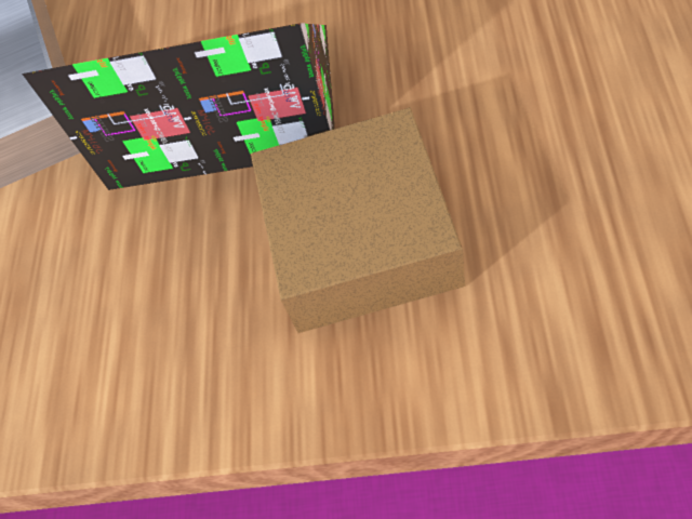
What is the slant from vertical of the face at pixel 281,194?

90°

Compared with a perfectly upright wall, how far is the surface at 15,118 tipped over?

90°

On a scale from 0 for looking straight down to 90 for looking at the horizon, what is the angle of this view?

32°

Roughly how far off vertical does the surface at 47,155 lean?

0°

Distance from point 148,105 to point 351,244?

12.4 centimeters

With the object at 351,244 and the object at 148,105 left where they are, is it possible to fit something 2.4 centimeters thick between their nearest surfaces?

No

